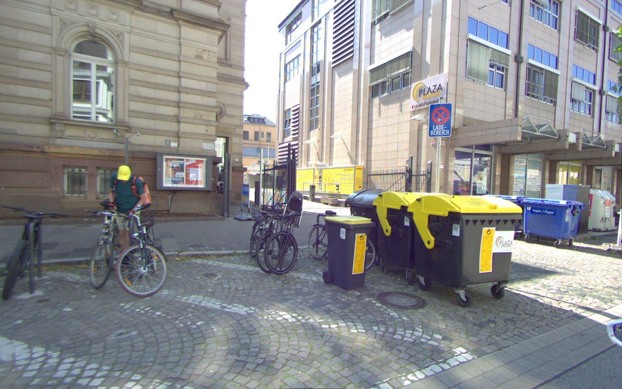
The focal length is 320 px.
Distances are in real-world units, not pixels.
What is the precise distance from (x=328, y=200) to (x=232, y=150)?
262 inches

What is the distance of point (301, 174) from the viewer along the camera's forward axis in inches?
1050

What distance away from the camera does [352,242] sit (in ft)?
15.7

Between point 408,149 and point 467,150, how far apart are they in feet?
11.9

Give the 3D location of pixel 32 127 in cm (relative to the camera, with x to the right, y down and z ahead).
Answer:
(-808, -193, 918)

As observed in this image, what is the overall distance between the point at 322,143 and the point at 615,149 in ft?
59.9

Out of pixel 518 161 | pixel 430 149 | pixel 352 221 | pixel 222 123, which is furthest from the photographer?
pixel 518 161

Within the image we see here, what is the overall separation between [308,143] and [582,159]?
2053 centimetres

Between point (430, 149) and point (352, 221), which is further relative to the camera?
point (430, 149)

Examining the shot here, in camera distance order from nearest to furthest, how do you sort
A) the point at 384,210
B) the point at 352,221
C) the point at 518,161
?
the point at 352,221 → the point at 384,210 → the point at 518,161

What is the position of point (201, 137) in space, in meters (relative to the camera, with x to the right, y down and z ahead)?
(-4.01, -2.03, 11.38)

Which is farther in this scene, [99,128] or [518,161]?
[518,161]

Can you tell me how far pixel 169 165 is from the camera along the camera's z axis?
10.6m

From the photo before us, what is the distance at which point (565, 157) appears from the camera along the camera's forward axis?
2085 cm

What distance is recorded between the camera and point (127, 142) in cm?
1028

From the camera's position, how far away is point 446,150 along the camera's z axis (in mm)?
16155

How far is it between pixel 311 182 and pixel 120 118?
13550 mm

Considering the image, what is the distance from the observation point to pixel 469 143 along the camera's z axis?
59.7ft

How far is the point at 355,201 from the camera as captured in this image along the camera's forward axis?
21.8ft

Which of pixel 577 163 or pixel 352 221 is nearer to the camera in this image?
pixel 352 221

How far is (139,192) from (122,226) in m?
0.65

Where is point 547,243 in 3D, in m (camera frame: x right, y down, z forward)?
(6.72, 1.29, 9.14)

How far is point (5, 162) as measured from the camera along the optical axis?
8809mm
